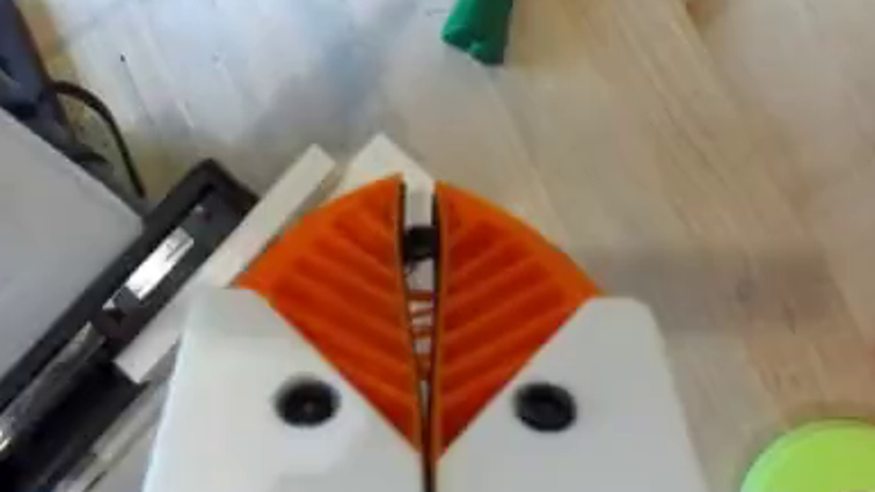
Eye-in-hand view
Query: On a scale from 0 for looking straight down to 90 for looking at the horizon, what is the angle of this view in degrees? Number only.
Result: 6
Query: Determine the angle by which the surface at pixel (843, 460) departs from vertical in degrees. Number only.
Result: 87
